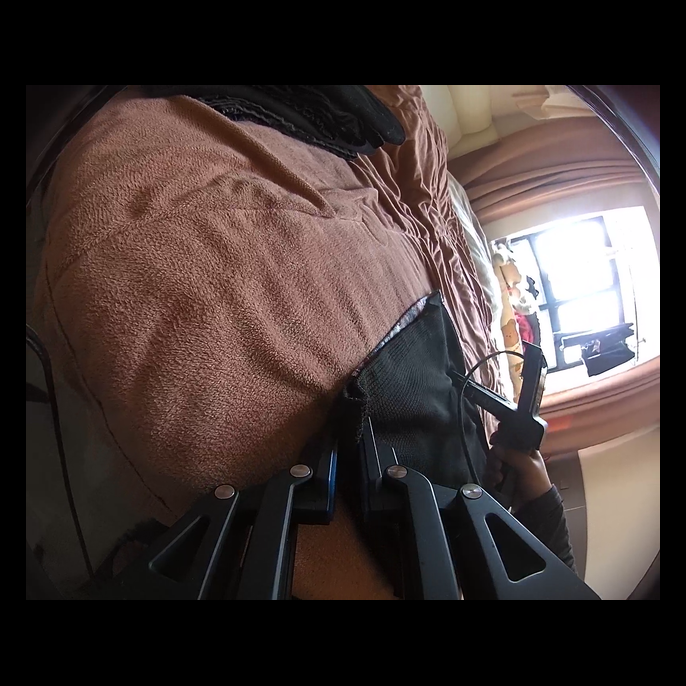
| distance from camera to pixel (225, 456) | 0.078 meters |
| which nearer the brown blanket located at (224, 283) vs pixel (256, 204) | the brown blanket located at (224, 283) |
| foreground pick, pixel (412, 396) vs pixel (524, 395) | pixel (412, 396) |
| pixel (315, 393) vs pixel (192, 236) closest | pixel (192, 236) |
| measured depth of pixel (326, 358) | 0.135 meters |
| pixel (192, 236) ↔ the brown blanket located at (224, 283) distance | 0.027 meters |
